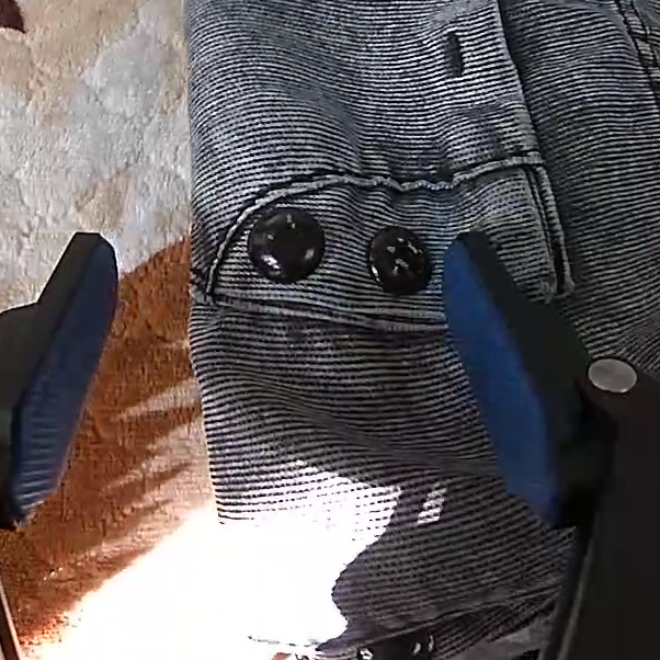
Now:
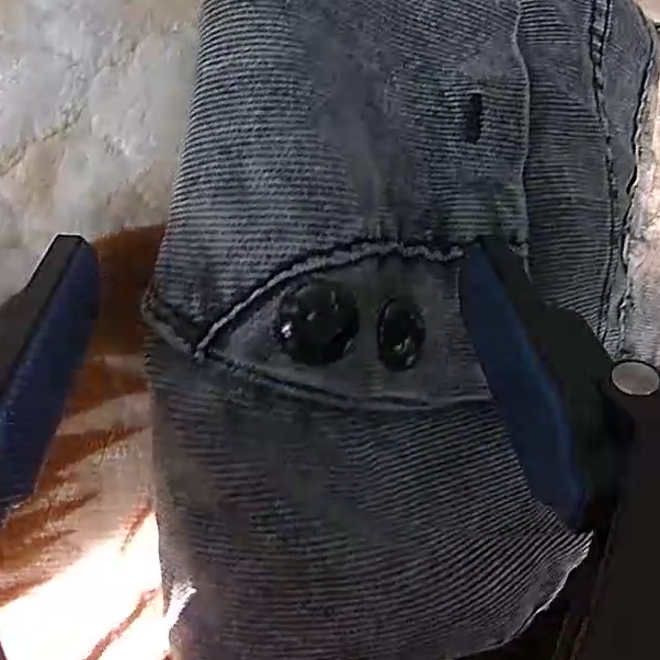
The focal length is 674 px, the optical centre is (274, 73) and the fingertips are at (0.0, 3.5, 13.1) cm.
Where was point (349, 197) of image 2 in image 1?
[306, 138]
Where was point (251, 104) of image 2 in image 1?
[211, 87]
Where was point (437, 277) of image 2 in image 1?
[446, 204]
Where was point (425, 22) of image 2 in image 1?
out of view
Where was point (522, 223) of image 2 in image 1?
[526, 132]
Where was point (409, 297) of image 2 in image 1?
[408, 225]
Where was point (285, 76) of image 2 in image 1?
[233, 59]
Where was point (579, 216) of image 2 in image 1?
[603, 113]
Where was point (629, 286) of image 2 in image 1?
out of view
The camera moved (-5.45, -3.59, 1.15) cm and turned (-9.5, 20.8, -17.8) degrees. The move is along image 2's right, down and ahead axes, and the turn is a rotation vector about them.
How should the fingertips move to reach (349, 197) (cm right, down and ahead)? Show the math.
Match in image 1: (306, 138)
Lens distortion: small
With the camera's turn undone = (306, 138) rotated by (9.5, -20.8, 17.8) degrees = (53, -6)
Shift in x = 53 - 349 = -296 px
Pixels from centre = 53 - 274 = -221 px
Depth = (focal length * move right - pixels from centre * move ahead) / shift = (674 * (-5.45) - (-221) * 1.15) / (-296) = (-3673.3 - (-254.15)) / (-296) = -3419.15 / (-296) = 11.6 cm
Right of the camera = (x - centre x) * depth / focal length = (349 - 274) * 11.6 / 674 = 1.3 cm
Down from the camera = (y - centre y) * depth / focal length = (197 - 73) * 11.6 / 674 = 2.1 cm
Offset = (right, down, depth) - fingertips = (1.3, 2.1, 11.6) - (0.0, 3.5, 13.1) = (1.3, -1.4, -1.5) cm
Between the fingers? maybe
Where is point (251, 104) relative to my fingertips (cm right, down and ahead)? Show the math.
Match in image 1: (211, 87)
Lens distortion: small
With the camera's turn undone = (211, 87) rotated by (9.5, -20.8, 17.8) degrees = (-39, -93)
Shift in x = -39 - 251 = -290 px
Pixels from centre = -39 - 274 = -313 px
Depth = (focal length * move right - pixels from centre * move ahead) / shift = (674 * (-5.45) - (-313) * 1.15) / (-290) = (-3673.3 - (-359.95)) / (-290) = -3313.35 / (-290) = 11.4 cm
Right of the camera = (x - centre x) * depth / focal length = (251 - 274) * 11.4 / 674 = -0.4 cm
Down from the camera = (y - centre y) * depth / focal length = (104 - 73) * 11.4 / 674 = 0.5 cm
Offset = (right, down, depth) - fingertips = (-0.4, 0.5, 11.4) - (0.0, 3.5, 13.1) = (-0.4, -3.0, -1.7) cm
Between the fingers? no
